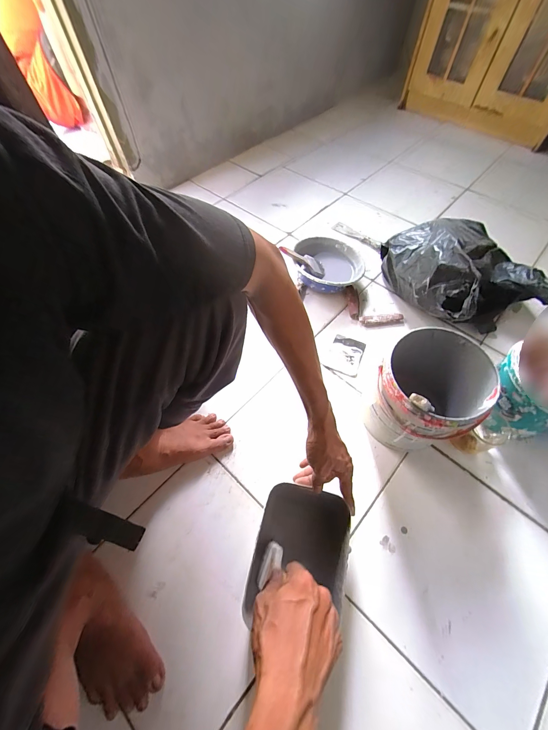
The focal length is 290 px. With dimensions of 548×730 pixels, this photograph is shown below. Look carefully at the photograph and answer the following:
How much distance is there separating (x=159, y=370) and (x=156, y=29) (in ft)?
3.136

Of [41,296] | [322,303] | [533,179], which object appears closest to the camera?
[41,296]

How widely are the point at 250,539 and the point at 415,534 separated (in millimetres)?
296

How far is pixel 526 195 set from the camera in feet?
3.432

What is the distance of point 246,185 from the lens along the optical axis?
111.7 cm

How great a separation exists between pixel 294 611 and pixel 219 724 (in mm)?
307

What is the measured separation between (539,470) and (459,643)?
349 millimetres

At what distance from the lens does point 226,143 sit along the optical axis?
3.637 feet

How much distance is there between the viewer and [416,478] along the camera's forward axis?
558 millimetres

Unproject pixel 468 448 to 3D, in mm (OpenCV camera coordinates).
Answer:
(386, 166, 567)

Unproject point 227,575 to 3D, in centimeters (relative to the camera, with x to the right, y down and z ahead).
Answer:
(-7.8, 35.6, 48.3)

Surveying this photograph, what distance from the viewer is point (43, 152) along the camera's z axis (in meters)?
0.157

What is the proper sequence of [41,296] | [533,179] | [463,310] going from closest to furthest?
[41,296], [463,310], [533,179]

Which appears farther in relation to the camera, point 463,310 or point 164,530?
point 463,310

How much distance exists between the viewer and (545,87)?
1037 mm

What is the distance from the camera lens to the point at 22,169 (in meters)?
0.152

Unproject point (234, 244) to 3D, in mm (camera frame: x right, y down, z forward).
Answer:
(-37, -113, 266)

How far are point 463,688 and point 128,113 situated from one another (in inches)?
58.01

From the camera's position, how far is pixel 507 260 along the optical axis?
749 millimetres

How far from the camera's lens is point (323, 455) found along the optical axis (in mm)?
417

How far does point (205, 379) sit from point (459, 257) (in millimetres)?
593

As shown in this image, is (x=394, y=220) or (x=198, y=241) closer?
(x=198, y=241)

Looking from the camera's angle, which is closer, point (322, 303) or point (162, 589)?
point (162, 589)
